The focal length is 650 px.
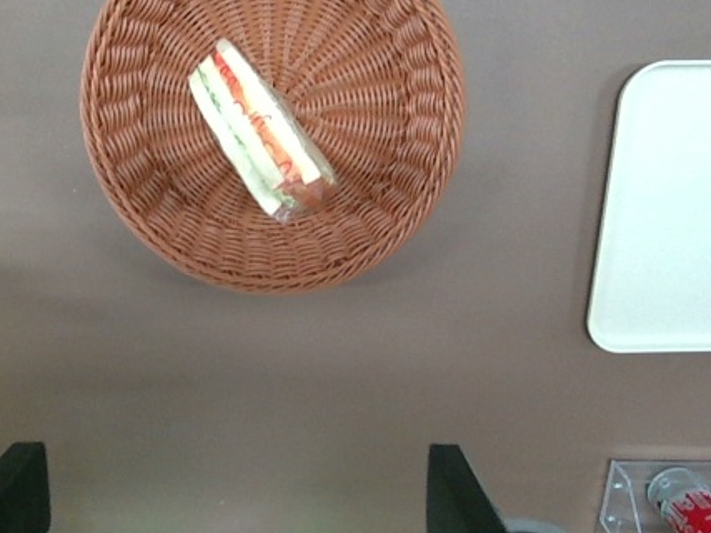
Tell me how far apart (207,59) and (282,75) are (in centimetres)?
6.3

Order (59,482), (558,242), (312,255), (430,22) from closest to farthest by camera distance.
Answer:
(430,22) → (312,255) → (558,242) → (59,482)

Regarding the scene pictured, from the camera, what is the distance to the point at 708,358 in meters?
0.661

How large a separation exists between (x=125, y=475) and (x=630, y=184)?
0.564 metres

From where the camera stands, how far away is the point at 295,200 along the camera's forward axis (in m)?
0.446

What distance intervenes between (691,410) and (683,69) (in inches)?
13.24

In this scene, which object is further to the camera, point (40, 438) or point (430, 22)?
point (40, 438)

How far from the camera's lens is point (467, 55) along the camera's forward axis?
0.539 m

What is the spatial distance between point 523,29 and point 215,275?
0.324 m

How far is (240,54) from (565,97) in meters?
0.275

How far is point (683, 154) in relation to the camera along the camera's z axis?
584mm

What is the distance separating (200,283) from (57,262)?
0.133m

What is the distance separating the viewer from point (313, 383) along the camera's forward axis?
25.03 inches

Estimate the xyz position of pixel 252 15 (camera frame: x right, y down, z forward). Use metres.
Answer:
(-0.082, -0.199, 0.501)

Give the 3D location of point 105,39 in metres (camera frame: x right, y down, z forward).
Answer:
(-0.185, -0.168, 0.456)

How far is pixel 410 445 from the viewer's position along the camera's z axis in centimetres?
67.0

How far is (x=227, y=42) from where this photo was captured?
488mm

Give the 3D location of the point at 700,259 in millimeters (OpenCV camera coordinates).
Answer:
(312, -7, 621)

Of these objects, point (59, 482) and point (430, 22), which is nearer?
point (430, 22)

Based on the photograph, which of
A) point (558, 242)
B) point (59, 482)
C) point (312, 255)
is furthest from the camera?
point (59, 482)

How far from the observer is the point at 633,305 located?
2.072 ft

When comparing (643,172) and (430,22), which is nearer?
(430,22)

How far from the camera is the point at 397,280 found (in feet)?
1.984
